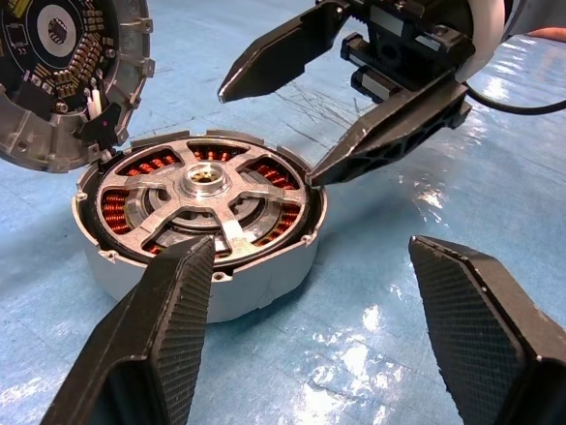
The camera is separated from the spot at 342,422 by 115 mm.
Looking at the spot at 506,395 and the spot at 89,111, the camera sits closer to the spot at 506,395.
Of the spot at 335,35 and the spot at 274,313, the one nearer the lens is the spot at 274,313.
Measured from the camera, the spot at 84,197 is 133 mm away.
